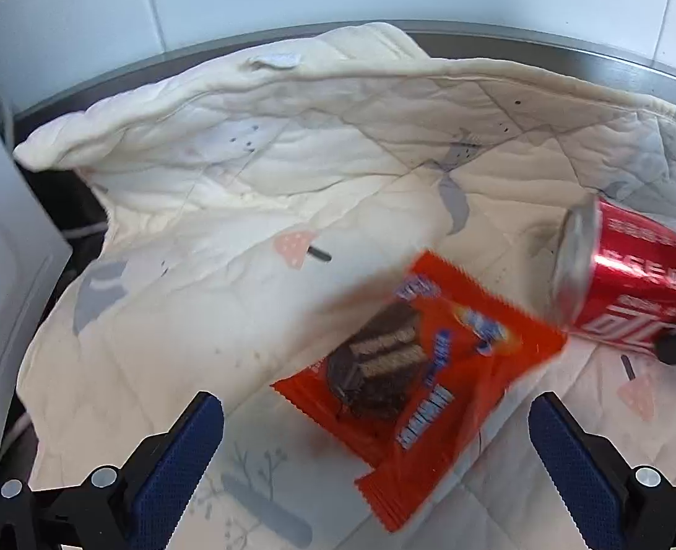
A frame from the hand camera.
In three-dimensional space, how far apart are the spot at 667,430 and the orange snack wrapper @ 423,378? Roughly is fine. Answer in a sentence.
The segment joining the spot at 667,430 and the orange snack wrapper @ 423,378 has a length of 14 cm.
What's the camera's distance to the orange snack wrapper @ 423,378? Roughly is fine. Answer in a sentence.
The camera's distance to the orange snack wrapper @ 423,378 comes out to 13 cm.
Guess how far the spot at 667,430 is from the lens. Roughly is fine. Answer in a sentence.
From the lens, the spot at 667,430 is about 13 cm away.
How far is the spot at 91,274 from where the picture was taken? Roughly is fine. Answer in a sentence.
The camera is separated from the spot at 91,274 by 20 cm.
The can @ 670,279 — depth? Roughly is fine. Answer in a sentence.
The estimated depth of the can @ 670,279 from the camera is 11 cm.
